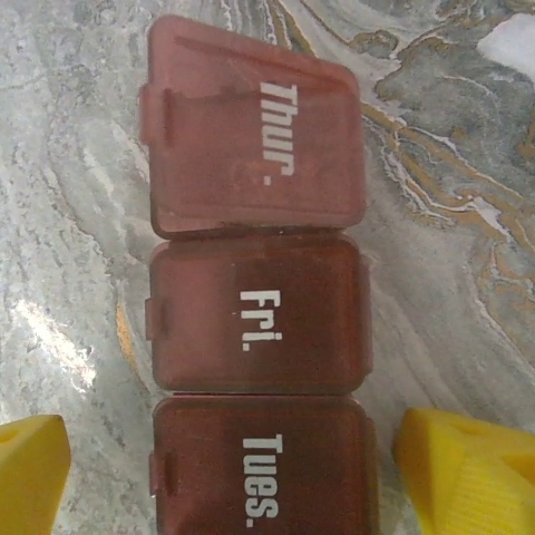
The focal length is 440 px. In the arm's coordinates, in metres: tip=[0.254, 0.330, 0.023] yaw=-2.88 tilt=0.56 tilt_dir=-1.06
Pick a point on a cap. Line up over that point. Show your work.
Cap: pixel (250, 122)
Going straight down, the gripper lands at: (236, 432)
Gap right in the image ≈ 0.007 m
Gap up in the image ≈ 0.057 m
Image right, in the arm's axes = (cos(yaw), sin(yaw)) = (cos(-2.88), sin(-2.88)) = (-0.966, -0.259)
Image up, in the arm's axes = (-sin(yaw), cos(yaw)) = (0.259, -0.966)
Move = gap right × image right + gap up × image up = 0.007 × (-0.966, -0.259) + 0.057 × (0.259, -0.966) = (0.008, -0.057) m
Goal = tip + move = (0.254, 0.330) + (0.008, -0.057) = (0.262, 0.273) m
Length of the move = √(0.008² + (-0.057)²) = 0.058 m
Lined up before moving (within 0.02 m)? 0.058 ≥ 0.02, so no
